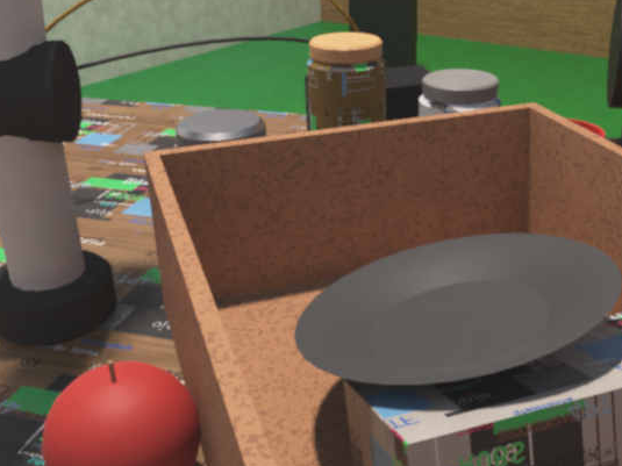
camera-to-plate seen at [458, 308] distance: 44.6 centimetres
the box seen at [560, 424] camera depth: 34.5 centimetres
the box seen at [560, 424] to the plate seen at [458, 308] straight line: 11.3 centimetres
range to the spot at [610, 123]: 277.1 centimetres
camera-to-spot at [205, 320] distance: 34.9 centimetres
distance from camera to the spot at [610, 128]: 272.6 centimetres
